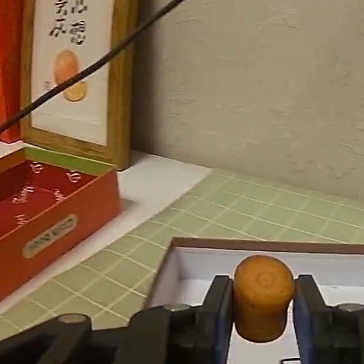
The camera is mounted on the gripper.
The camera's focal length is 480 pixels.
What is the true 3D distance from the open red box @ (45, 244) to the spot at (155, 236)? Tell me briefly. Answer: Somewhere around 0.117 meters.
how far away is the open red box @ (45, 244) from the camera in this shot
Tell me briefly. Answer: About 0.461 meters.
depth of the spot at (31, 318)
Tell me briefly. Answer: Close to 0.394 meters.
Say the depth of the small orange fruit @ (264, 305). Tell me briefly. Answer: Around 0.136 meters.
which of the spot at (345, 132) and the spot at (259, 168) does the camera see from farther away
Answer in a sentence. Answer: I think the spot at (259, 168).
Give the depth of the spot at (193, 25) relative to the camera. Answer in a sentence. Answer: The spot at (193, 25) sits about 0.626 meters away.
Could you check which is nearer to the camera, the spot at (64, 12) or the spot at (155, 236)? Answer in a sentence. Answer: The spot at (155, 236) is nearer.
From the spot at (193, 25), how far is the small orange fruit @ (264, 305)? Tell me briefly. Answer: Straight line: 0.550 meters.
